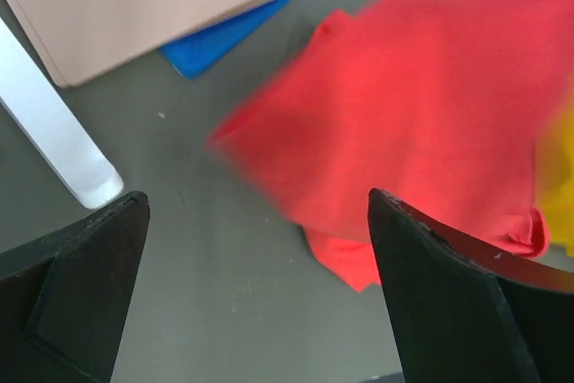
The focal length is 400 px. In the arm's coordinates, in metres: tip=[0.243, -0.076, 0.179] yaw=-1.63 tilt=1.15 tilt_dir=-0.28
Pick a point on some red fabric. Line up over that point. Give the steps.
Red fabric: at (421, 96)
Going straight down, the gripper lands at: (165, 218)
Error right in the image ≈ 0.067 m
Error up in the image ≈ 0.043 m
Image right, in the arm's axes = (cos(yaw), sin(yaw)) = (cos(-1.63), sin(-1.63)) = (-0.059, -0.998)
Image up, in the arm's axes = (-sin(yaw), cos(yaw)) = (0.998, -0.059)
Move = error right × image right + error up × image up = 0.067 × (-0.059, -0.998) + 0.043 × (0.998, -0.059) = (0.039, -0.069) m
Goal = tip + move = (0.243, -0.076) + (0.039, -0.069) = (0.282, -0.145) m
Length of the move = √(0.039² + (-0.069)²) = 0.079 m
Lined up to begin with (within 0.02 m)? 0.079 ≥ 0.02, so no
